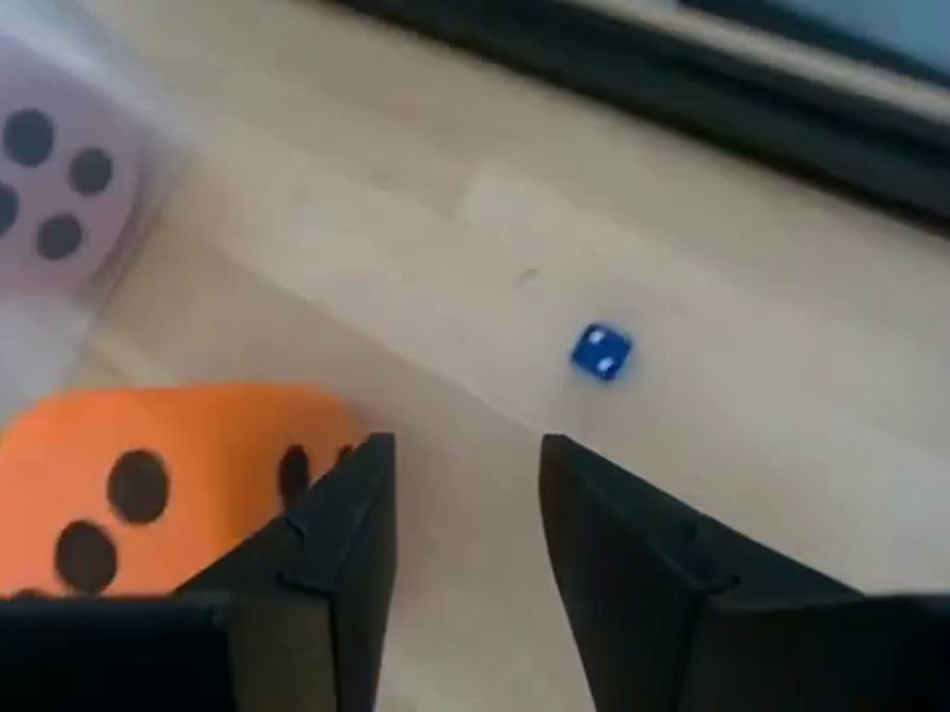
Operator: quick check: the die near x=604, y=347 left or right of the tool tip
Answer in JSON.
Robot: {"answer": "right"}
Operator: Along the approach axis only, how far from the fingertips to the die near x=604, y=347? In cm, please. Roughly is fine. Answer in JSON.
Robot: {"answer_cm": 8}
